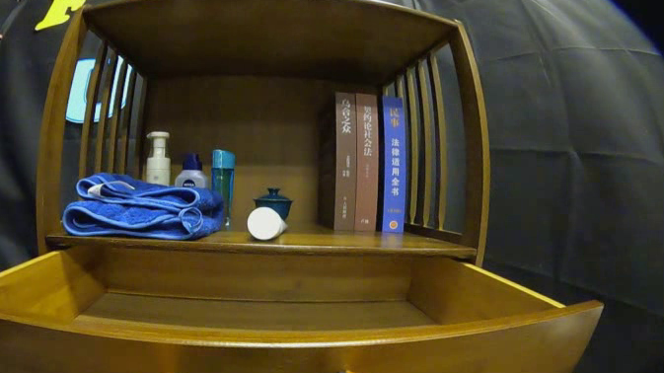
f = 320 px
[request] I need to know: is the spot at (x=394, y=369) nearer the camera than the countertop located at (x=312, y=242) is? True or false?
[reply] true
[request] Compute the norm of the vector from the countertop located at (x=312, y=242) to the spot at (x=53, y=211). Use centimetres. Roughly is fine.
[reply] 31 cm
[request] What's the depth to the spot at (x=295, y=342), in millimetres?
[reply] 122 mm
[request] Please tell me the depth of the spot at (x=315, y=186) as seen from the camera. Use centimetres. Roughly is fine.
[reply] 69 cm
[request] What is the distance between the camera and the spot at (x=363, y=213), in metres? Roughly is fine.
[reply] 0.54 m
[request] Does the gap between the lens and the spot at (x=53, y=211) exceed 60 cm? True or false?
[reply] false
